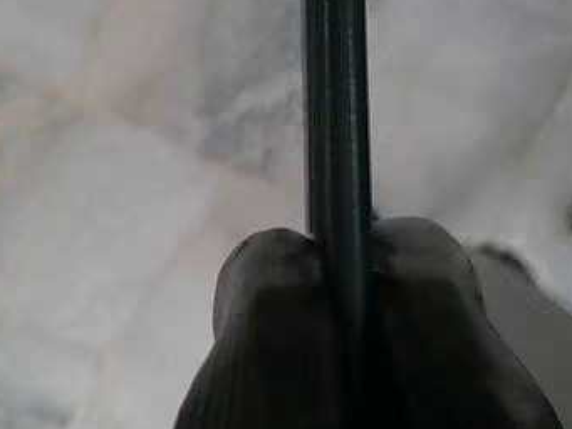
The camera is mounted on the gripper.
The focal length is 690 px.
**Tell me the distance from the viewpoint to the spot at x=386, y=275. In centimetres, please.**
7.6 centimetres

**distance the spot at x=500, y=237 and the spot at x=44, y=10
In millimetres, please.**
479 millimetres

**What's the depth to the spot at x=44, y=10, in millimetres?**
636 millimetres

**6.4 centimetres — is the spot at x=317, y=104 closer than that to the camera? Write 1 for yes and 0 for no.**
0

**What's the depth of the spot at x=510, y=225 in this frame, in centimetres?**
63.6 centimetres

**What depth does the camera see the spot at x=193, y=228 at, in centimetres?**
65.6 centimetres

